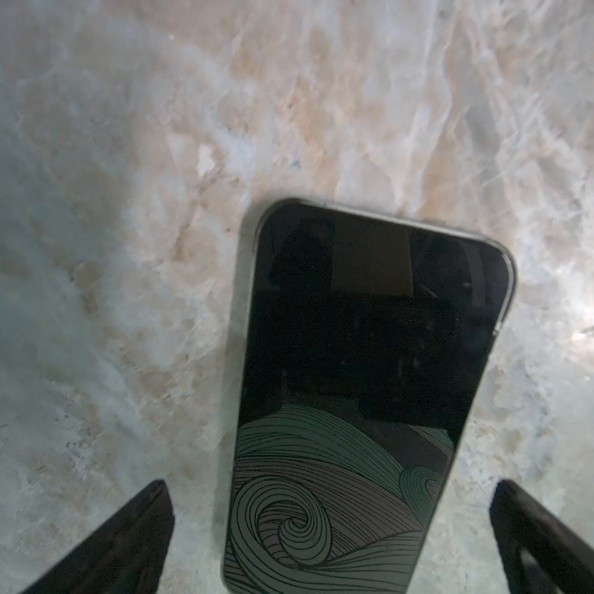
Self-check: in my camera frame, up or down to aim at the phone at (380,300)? up
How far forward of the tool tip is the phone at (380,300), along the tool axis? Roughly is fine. 0.02 meters
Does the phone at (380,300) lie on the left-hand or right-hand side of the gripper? right
